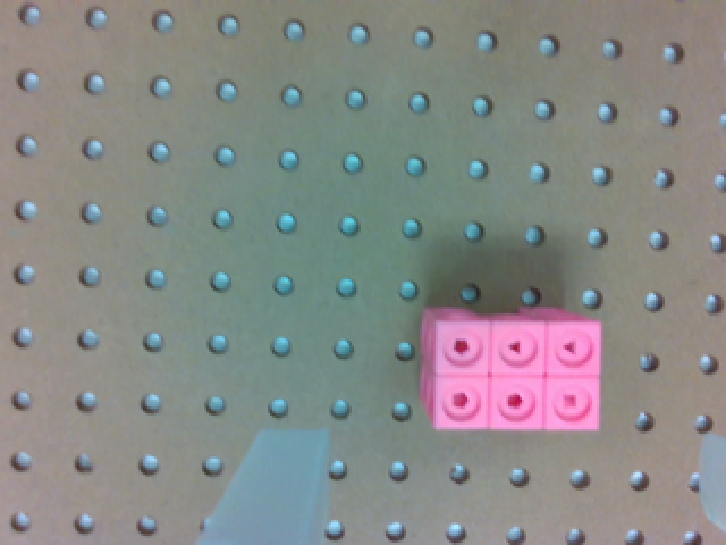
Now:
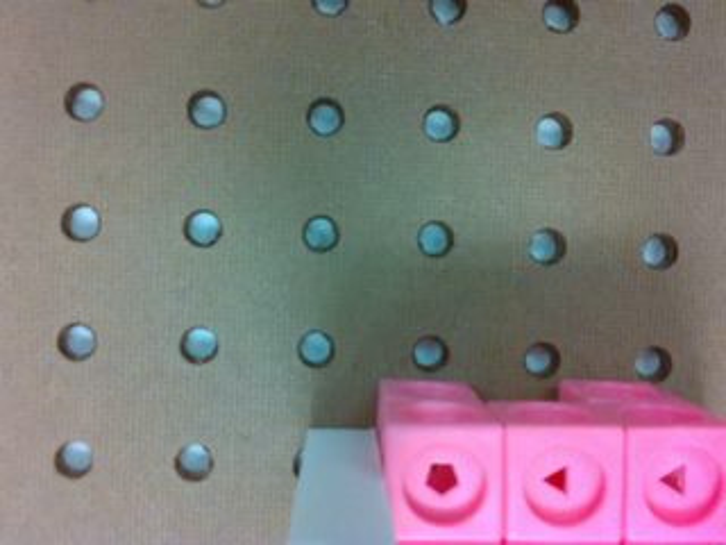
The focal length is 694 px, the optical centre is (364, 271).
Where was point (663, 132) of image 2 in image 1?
[540, 170]
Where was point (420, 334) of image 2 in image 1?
[404, 280]
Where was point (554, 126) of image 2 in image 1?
[479, 166]
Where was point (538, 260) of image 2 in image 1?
[470, 239]
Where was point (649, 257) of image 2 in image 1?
[530, 238]
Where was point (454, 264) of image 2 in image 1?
[422, 242]
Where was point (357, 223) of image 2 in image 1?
[369, 219]
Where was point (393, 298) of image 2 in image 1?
[389, 260]
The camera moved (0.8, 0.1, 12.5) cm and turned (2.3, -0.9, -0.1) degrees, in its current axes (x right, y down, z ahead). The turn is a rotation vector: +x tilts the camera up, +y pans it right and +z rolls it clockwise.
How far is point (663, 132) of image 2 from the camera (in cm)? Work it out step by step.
Match in image 1: (540, 170)
Lens distortion: small
Without the rotation = (540, 170) rotated by (-2.3, 0.9, 0.1) degrees = (551, 198)
Disparity in x = 551 − 663 = -112 px
Pixels from centre = 551 − 364 = 187 px
Depth = (focal length × move right − pixels from centre × move ahead) ÷ disparity = (694 × 0.8 − 187 × 12.5) ÷ (-112) = (555.2 − 2337.5) ÷ (-112) = -1782.3 ÷ (-112) = 15.9 cm
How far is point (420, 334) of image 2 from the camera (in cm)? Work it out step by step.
Match in image 1: (404, 280)
Lens distortion: small
Without the rotation = (404, 280) rotated by (-2.3, 0.9, 0.1) degrees = (415, 308)
Disparity in y = 308 − 334 = -26 px
Pixels from centre = 308 − 271 = 37 px
Depth = (focal length × move down − pixels from centre × move ahead) ÷ disparity = (694 × 0.1 − 37 × 12.5) ÷ (-26) = (69.4 − 462.5) ÷ (-26) = -393.1 ÷ (-26) = 15.1 cm
